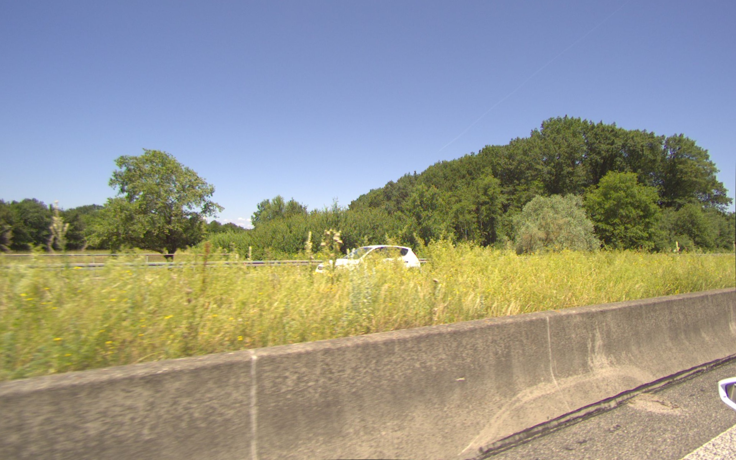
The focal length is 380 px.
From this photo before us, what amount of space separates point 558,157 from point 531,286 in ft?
254

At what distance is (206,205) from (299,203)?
59.7 feet

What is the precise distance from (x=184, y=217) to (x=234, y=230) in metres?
9.91

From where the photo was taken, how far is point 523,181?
76889 mm

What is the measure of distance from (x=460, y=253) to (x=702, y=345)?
307 cm

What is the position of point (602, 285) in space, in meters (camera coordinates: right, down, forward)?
(2.89, 0.64, 4.71)

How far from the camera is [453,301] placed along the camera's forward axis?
343 cm

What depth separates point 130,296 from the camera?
3012mm

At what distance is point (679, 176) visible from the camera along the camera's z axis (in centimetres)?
7948

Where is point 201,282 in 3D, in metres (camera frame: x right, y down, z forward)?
(-1.45, 0.41, 3.25)

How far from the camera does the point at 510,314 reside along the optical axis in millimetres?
3273

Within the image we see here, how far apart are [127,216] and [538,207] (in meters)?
53.0

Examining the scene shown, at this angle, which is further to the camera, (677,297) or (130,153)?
(130,153)

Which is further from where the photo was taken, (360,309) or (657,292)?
(657,292)

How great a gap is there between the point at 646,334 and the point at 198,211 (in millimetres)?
47600

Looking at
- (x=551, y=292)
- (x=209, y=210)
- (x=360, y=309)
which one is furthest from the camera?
(x=209, y=210)

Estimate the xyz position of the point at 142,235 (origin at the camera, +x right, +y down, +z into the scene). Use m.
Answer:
(-25.02, 0.25, 41.32)

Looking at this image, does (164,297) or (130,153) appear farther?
(130,153)

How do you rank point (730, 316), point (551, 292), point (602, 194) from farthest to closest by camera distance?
point (602, 194) > point (730, 316) > point (551, 292)

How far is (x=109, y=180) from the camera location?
1506 inches

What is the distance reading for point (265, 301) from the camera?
10.1ft

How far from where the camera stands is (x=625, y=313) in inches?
156

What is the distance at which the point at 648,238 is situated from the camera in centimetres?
5537
